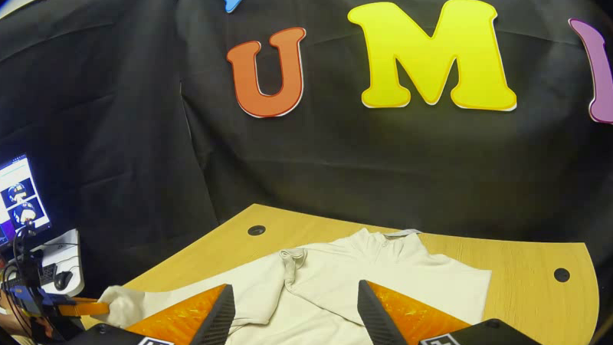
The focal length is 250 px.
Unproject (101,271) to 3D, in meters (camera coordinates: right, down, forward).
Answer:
(-0.980, 0.529, 0.775)

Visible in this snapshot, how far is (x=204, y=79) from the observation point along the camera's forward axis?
0.84 meters

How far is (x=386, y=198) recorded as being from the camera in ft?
2.09

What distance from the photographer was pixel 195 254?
61.5cm

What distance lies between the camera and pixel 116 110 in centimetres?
74.2

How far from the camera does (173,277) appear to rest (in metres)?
0.52

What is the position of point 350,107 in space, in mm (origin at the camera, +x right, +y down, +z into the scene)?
(113, -187, 602)

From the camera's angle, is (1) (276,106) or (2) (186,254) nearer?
(2) (186,254)

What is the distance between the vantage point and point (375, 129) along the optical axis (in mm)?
590

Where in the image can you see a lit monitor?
(2, 205)

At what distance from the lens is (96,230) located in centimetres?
79.3

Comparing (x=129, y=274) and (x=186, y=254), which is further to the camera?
(x=129, y=274)

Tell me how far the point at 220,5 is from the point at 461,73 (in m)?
0.85

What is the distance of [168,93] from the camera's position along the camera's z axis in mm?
876

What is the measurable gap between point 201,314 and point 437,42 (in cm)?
63.3

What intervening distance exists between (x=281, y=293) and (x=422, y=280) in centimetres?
28.8

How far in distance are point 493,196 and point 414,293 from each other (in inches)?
12.95

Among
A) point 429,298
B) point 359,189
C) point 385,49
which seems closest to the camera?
point 429,298
